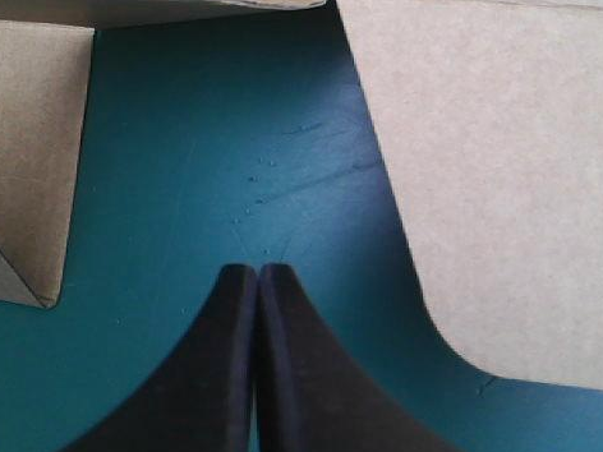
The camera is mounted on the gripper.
Give me the depth of the smooth teal-green cover at x=231, y=151. In inches, please.
It's 9.2 in away.

How big is the sideways gap from the hand to the smooth teal-green cover at x=231, y=151, and which way, in inches?
Probably 0.3 in left.

